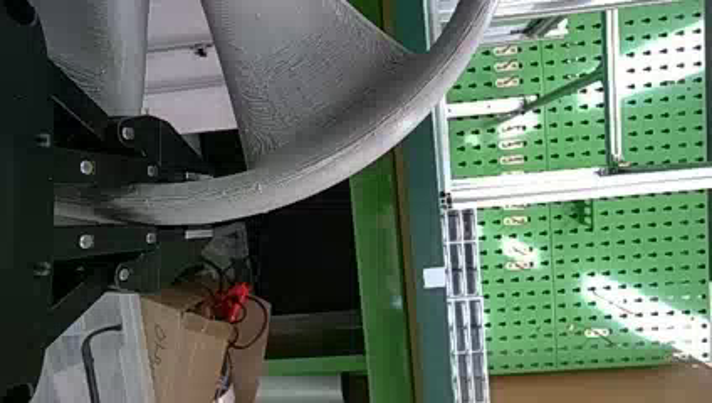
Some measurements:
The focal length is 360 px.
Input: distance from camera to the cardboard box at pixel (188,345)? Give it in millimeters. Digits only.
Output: 684
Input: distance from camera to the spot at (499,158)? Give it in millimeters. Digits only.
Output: 1180
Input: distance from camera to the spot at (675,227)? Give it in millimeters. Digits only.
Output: 1170
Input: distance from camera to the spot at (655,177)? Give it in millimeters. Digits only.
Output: 365
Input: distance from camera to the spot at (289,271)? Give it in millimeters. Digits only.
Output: 1319
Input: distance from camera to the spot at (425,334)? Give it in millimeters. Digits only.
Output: 345
